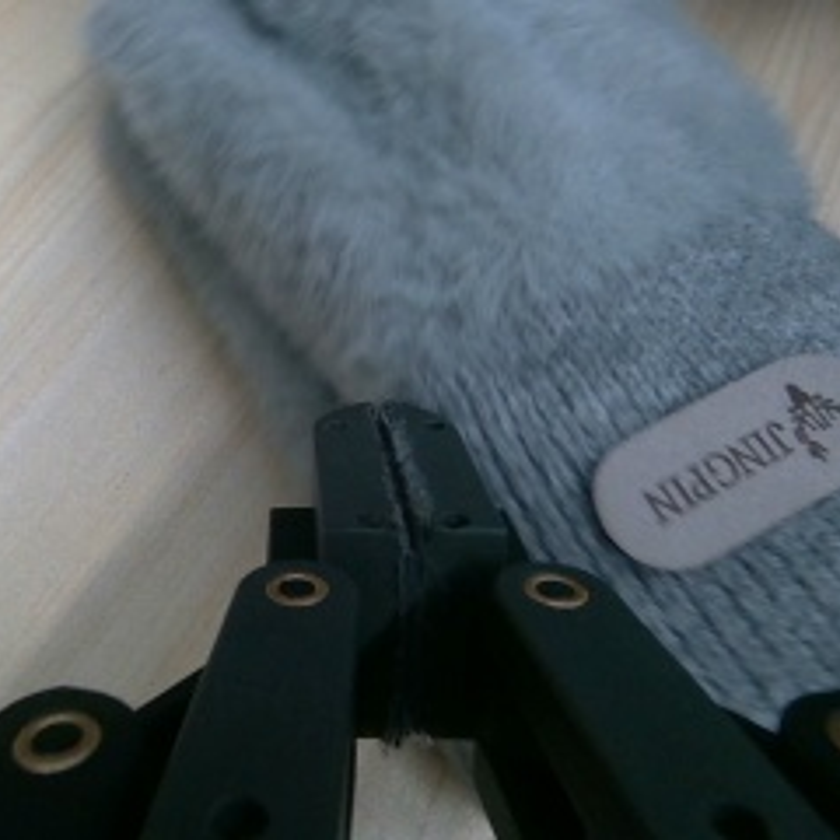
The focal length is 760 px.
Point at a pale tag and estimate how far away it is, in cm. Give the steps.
Location: (747, 463)
Edges: (712, 394), (781, 520)
Size in the image = √((781 − 712)² + (520 − 394)²) = 144 px
Physical size ≈ 2.1 cm
Distance from the camera = focal length × physical size ÷ size in the image = 760 × 2.1 ÷ 144 = 11.1 cm
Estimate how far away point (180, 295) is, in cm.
16.6
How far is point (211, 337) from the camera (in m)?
0.164
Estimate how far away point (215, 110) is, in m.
0.154
